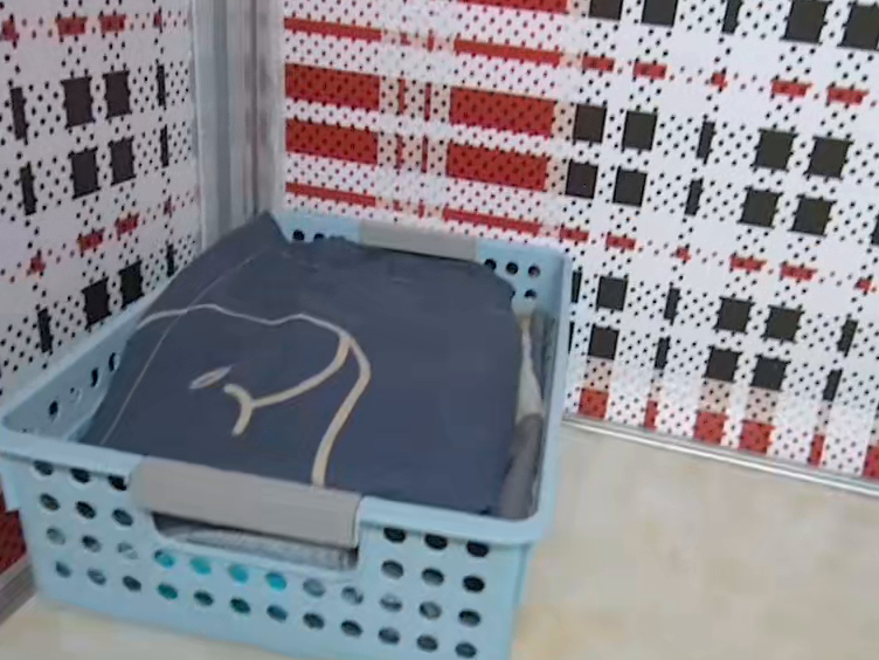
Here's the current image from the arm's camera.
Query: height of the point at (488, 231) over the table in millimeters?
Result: It's 90 millimeters up.
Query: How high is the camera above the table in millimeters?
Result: The camera is at 245 millimeters.
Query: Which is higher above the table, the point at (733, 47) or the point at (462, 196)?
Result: It's the point at (733, 47).
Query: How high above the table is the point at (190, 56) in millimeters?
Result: Its height is 180 millimeters.
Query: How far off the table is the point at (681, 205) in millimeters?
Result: It's 127 millimeters up.
